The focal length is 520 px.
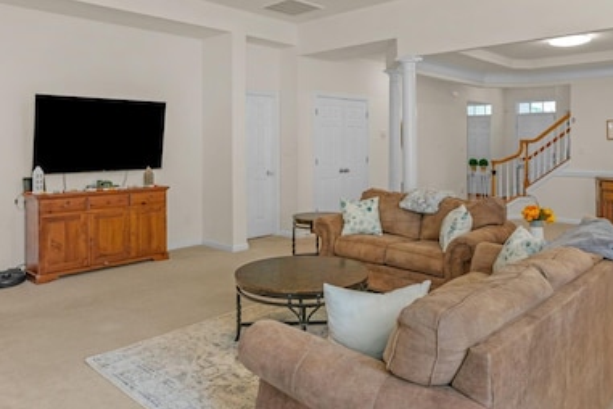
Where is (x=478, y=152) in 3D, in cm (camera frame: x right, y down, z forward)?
(372, -114, 1099)

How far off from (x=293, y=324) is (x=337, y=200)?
14.3 ft

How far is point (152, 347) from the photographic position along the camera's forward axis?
356 centimetres

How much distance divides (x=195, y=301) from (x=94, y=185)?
86.6 inches

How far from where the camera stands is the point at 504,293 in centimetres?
178

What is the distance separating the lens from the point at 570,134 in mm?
8669

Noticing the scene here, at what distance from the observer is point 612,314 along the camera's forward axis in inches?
100

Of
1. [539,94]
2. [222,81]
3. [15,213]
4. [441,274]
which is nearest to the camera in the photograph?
[441,274]

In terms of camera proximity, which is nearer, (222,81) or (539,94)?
(222,81)

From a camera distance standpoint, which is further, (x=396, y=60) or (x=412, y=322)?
(x=396, y=60)

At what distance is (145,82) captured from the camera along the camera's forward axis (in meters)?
6.23

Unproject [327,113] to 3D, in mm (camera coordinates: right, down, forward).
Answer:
(323, -1387, 7713)

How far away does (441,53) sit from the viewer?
5464mm

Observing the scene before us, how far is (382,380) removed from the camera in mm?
1674

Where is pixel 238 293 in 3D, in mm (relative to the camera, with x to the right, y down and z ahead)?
(-445, 581, 3544)

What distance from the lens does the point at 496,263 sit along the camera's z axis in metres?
3.26

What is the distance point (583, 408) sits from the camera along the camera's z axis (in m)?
2.26

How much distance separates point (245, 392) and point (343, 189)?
5389 mm

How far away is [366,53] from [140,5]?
3.01m

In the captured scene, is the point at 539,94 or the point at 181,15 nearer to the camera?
the point at 181,15

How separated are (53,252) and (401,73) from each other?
4.36 m

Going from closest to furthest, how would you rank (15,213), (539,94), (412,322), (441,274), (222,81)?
1. (412,322)
2. (441,274)
3. (15,213)
4. (222,81)
5. (539,94)

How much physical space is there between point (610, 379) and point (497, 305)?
4.54 ft
